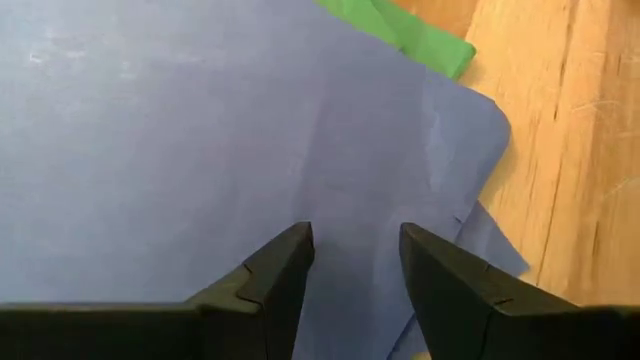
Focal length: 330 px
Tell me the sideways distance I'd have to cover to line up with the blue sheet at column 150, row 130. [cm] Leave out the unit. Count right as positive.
-7.8
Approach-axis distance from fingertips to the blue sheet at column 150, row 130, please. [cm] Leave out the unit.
2.9
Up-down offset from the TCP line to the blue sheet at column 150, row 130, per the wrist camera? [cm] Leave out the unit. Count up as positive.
3.2
